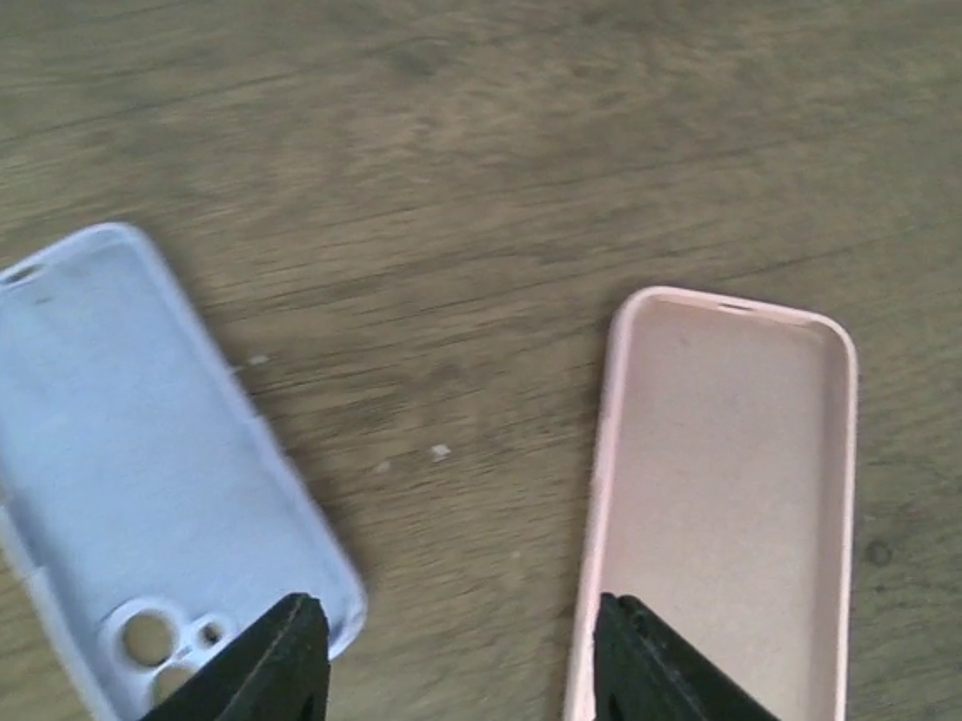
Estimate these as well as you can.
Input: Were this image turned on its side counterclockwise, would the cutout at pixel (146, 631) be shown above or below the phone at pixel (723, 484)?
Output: below
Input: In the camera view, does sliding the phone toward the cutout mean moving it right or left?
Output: left
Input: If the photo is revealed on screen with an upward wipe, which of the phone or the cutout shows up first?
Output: the cutout
